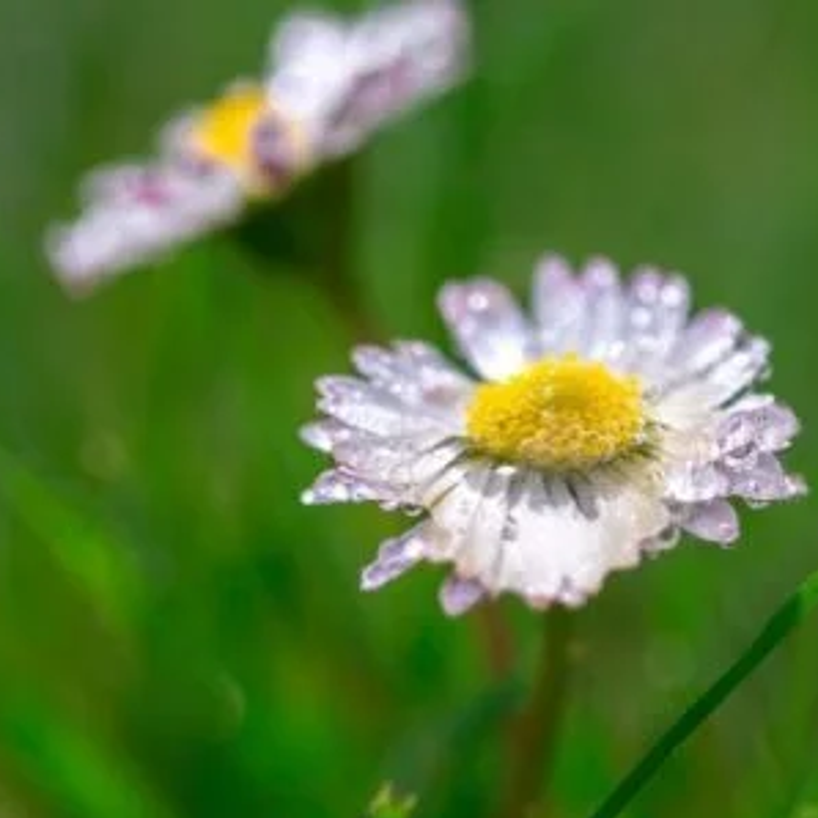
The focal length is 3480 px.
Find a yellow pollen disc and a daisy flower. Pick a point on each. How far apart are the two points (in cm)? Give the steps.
Yellow pollen disc: pixel (555, 415), depth ~ 14.9 cm
Daisy flower: pixel (555, 435), depth ~ 14.8 cm
Difference across the image ~ 0.1 cm
Depth difference = 14.9 - 14.8 = 0.1 cm
Straight-line distance = sqrt(difference across the image**2 + depth difference**2) = sqrt(0.1**2 + 0.1**2) = 0.1 cm
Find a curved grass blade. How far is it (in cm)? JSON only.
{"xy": [808, 602], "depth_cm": 14.6}
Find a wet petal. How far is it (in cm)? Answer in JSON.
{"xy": [487, 325], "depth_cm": 16.2}
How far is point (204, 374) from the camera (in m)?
0.21
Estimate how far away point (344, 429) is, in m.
0.15
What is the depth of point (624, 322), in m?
0.16
